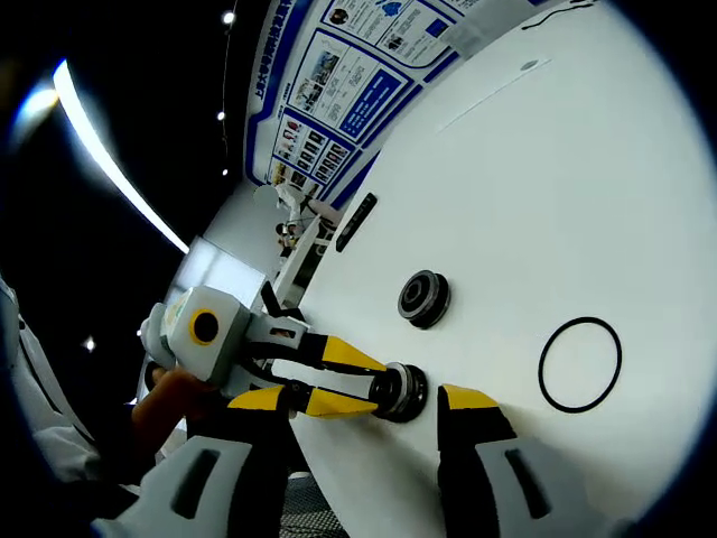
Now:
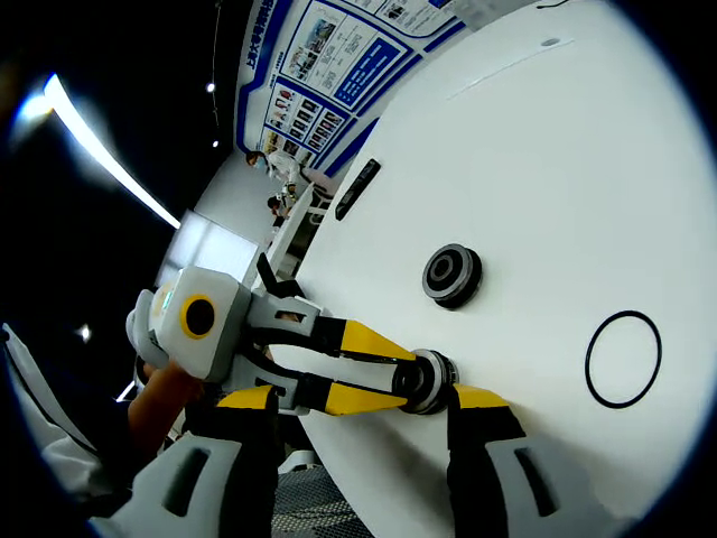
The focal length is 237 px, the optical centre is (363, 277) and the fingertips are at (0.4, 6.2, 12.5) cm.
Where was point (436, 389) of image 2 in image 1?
[402, 397]
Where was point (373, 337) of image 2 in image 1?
[350, 350]
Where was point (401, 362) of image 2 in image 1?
[375, 373]
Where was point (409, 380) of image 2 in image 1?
[382, 389]
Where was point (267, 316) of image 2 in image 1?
[263, 332]
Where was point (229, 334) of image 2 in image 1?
[229, 344]
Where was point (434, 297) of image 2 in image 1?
[406, 317]
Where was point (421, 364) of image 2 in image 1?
[392, 375]
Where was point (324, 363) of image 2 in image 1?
[309, 373]
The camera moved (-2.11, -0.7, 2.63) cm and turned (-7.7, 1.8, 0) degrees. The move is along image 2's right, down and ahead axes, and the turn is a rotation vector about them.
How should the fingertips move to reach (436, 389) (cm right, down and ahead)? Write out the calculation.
In image 1: (402, 397)
Lens distortion: too large to triangulate
Depth by eye ≈ 11.7 cm
Right of the camera ≈ 4.1 cm
Down from the camera ≈ 6.2 cm
From the fingertips = (right, down, depth) - fingertips = (4.1, 6.2, 11.7) - (0.4, 6.2, 12.5) = (3.7, 0.0, -0.8) cm
If I closed now, would that point be between the fingertips? maybe
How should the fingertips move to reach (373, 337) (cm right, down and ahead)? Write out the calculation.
In image 1: (350, 350)
Lens distortion: small
Without the rotation = (350, 350) rotated by (7.7, -1.8, 0) degrees = (343, 316)
Disparity in x = 343 - 373 = -30 px
Pixels from centre = 343 - 363 = -20 px
Depth = (focal length × move right - pixels from centre × move ahead) / disparity = (237 × (-2.11) - (-20) × 2.63) / (-30) = (-500.07 - (-52.6)) / (-30) = -447.47 / (-30) = 14.9 cm
Right of the camera = (x - centre x) × depth / focal length = (373 - 363) × 14.9 / 237 = 0.6 cm
Down from the camera = (y - centre y) × depth / focal length = (337 - 277) × 14.9 / 237 = 3.8 cm
From the fingertips = (right, down, depth) - fingertips = (0.6, 3.8, 14.9) - (0.4, 6.2, 12.5) = (0.2, -2.4, 2.4) cm
If I closed now, would that point be between the fingertips? no
